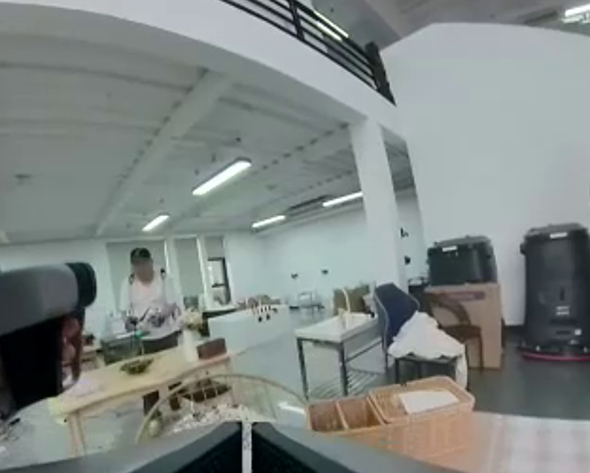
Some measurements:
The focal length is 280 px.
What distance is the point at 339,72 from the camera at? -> 252 centimeters.
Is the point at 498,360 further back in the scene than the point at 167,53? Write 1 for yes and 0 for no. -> 1
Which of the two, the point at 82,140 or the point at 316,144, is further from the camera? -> The point at 316,144.
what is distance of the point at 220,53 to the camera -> 159 centimeters.
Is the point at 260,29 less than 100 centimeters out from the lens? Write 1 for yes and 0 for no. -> 0
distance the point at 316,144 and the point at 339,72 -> 129 centimeters.
